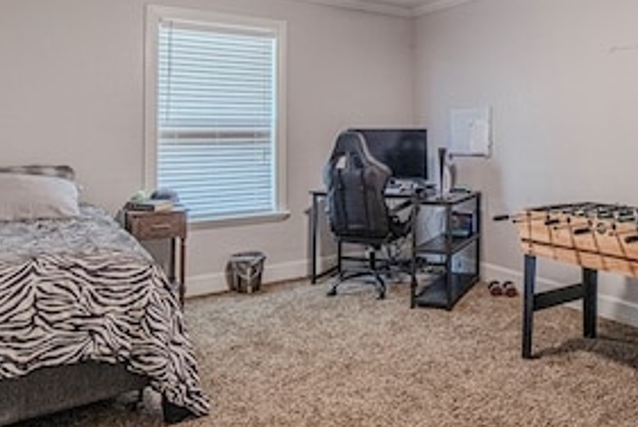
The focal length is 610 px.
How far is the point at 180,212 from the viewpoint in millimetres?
4645

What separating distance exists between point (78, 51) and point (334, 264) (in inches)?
103

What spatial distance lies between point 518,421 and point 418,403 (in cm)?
48

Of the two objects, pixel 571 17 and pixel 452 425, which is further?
pixel 571 17

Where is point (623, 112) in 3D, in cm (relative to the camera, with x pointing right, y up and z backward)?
(195, 62, -359)

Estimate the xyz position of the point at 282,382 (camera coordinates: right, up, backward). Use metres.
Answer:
(-0.13, -0.81, -3.38)

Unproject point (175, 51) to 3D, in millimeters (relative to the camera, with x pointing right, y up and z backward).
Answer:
(-1053, 1274, -4991)

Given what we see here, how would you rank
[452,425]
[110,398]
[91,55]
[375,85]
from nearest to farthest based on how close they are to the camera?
[452,425] → [110,398] → [91,55] → [375,85]

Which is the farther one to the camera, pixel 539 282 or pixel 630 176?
pixel 539 282

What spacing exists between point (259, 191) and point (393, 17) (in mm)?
2039

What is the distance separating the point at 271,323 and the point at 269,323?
0.01 m

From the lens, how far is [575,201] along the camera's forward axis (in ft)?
13.3

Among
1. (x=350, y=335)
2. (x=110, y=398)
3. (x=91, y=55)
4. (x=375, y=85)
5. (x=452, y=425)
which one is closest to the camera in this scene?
(x=452, y=425)

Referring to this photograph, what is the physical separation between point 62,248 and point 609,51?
10.6 ft

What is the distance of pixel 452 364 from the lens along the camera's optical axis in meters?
3.38

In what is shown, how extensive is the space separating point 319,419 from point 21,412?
1172mm

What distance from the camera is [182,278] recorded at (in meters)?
4.86

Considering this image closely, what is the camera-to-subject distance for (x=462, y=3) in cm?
503

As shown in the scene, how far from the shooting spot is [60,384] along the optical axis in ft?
10.0

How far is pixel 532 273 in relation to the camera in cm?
331

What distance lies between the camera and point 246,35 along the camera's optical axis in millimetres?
5185

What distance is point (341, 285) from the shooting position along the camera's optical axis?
5.20 m

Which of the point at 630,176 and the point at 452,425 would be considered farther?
the point at 630,176
